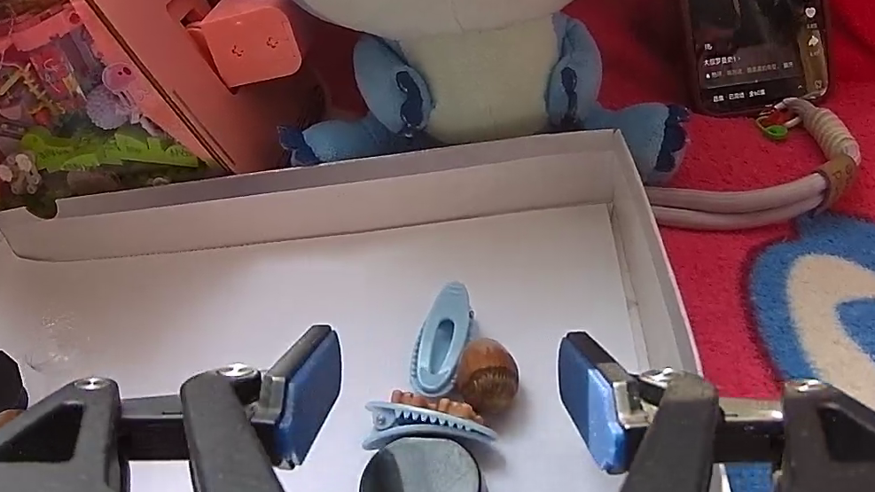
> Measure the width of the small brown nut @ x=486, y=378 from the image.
18mm
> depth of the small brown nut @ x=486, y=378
177mm
